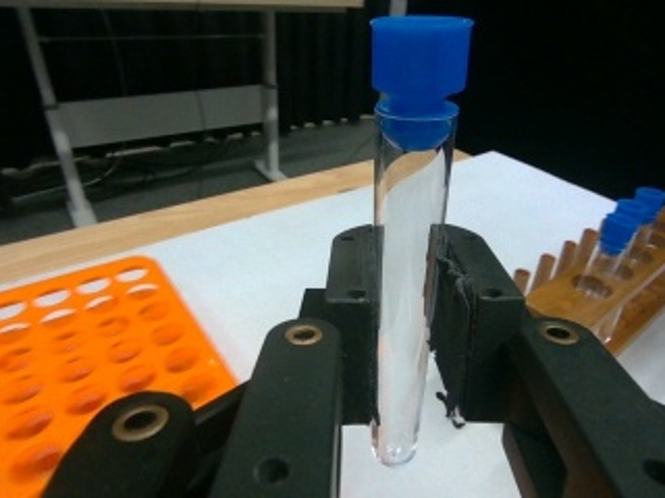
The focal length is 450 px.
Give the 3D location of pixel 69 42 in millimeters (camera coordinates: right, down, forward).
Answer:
(-935, -738, 1664)

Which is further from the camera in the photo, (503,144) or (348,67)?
(348,67)

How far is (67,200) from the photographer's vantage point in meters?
1.758

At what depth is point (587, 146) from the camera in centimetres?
99.1

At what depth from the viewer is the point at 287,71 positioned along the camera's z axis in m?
2.300

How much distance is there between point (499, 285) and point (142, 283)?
0.263 metres

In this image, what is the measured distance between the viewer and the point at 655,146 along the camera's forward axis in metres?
0.863

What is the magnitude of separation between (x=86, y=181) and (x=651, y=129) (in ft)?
6.221

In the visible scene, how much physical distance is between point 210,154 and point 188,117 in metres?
0.448

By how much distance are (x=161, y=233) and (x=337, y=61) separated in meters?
2.210

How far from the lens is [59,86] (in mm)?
1698

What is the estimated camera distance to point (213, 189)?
1.869 meters

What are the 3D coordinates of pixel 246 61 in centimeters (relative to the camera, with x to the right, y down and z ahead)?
(-39.9, -87.8, 213.2)

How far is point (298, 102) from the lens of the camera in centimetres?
241.6

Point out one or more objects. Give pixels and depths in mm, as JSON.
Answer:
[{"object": "blue cap", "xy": [418, 69], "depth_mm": 59}]

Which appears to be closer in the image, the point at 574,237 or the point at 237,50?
the point at 574,237

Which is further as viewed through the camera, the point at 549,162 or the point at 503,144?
the point at 503,144

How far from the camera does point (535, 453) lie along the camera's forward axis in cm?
7.0
